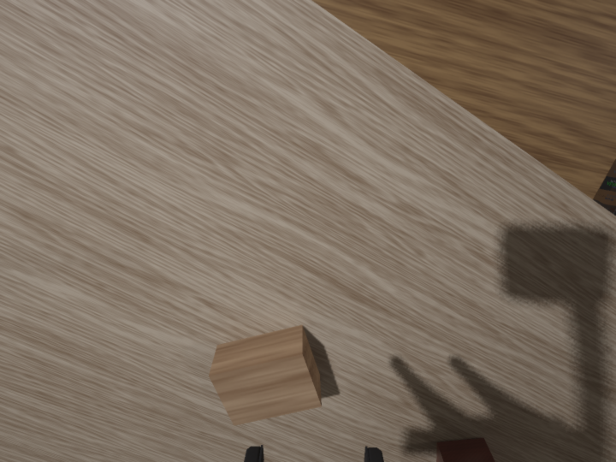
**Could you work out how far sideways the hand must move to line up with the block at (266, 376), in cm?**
2.9 cm left, approximately.

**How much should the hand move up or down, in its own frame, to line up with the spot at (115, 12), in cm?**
12.5 cm up in the tool frame.

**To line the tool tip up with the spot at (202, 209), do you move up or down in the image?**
Direction: up.

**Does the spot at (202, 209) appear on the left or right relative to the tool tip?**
Left!

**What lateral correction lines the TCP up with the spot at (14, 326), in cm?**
Close to 19.6 cm left.

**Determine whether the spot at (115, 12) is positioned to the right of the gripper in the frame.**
no

